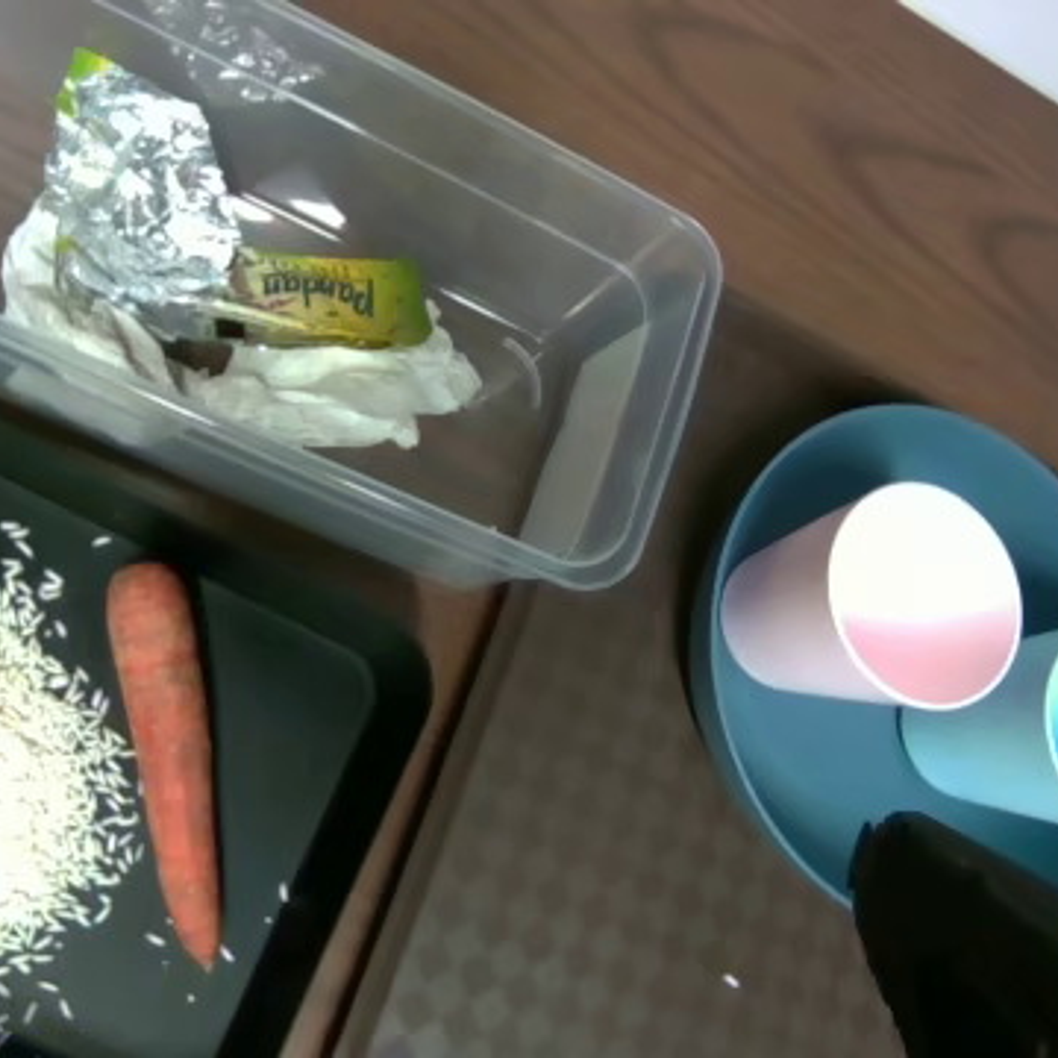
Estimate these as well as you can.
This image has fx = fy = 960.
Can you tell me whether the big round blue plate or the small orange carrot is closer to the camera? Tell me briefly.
The small orange carrot, it seems.

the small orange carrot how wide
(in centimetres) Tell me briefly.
Roughly 2.2 cm.

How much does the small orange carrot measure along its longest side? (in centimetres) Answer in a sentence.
It comes to about 13.2 cm.

